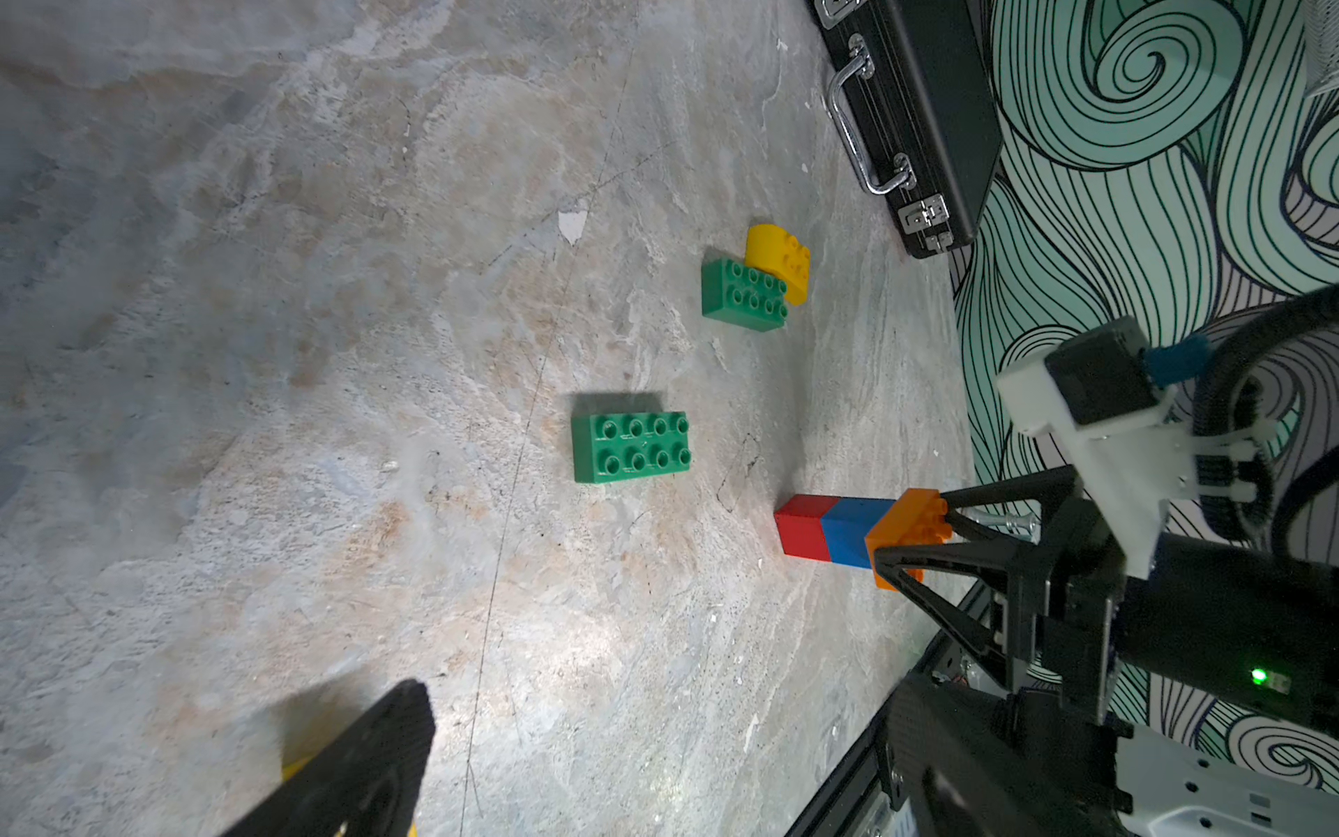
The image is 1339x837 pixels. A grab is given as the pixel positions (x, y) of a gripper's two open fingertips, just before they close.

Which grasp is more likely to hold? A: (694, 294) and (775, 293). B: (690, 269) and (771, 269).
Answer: A

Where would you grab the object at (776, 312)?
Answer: [[729, 354], [740, 245]]

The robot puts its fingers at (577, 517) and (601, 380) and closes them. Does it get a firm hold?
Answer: Yes

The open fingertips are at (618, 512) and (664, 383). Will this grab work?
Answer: Yes

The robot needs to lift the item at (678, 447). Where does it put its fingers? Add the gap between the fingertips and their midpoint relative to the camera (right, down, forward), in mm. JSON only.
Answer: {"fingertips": [[626, 393], [633, 497]], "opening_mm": 53, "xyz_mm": [-17, 9, 259]}

